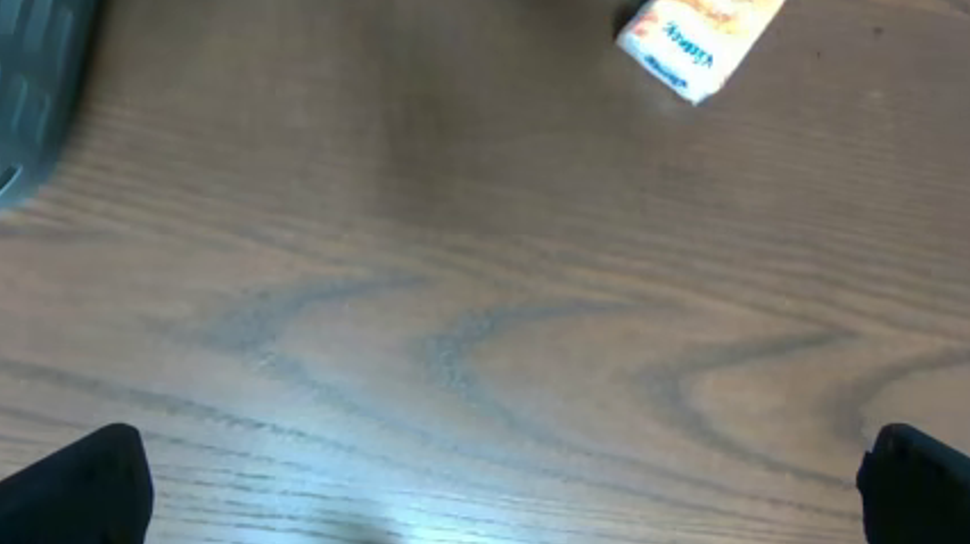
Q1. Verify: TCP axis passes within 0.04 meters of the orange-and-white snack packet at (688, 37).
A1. no

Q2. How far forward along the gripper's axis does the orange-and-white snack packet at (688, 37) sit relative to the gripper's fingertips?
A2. 283 millimeters

